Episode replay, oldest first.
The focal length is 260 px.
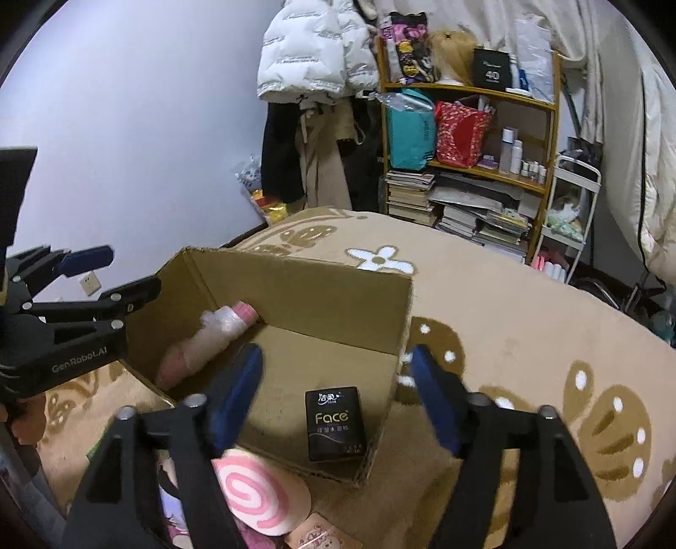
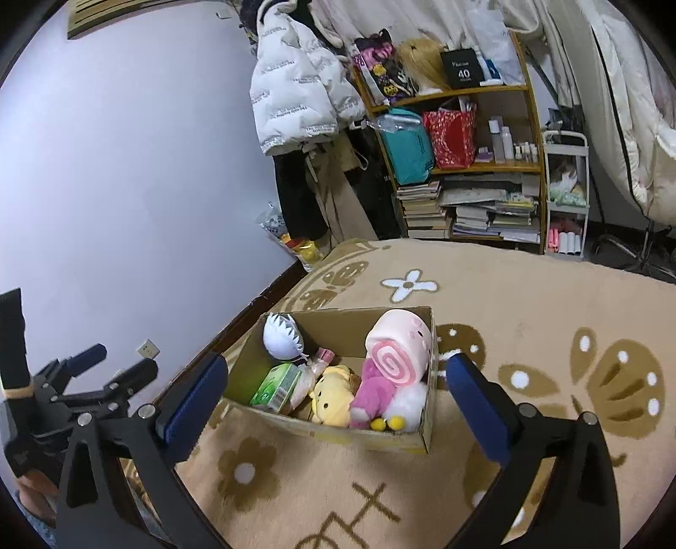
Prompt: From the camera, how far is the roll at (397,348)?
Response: Roughly 24.9 centimeters

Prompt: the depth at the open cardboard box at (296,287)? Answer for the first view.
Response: Roughly 23.5 centimeters

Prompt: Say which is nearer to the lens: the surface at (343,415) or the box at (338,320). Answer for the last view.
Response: The surface at (343,415)

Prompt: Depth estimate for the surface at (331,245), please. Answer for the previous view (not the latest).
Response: Roughly 44.7 centimeters

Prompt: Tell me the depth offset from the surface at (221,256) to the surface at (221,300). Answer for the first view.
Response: Roughly 6.1 centimeters

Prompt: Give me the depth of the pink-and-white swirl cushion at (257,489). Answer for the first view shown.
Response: Roughly 13.0 centimeters

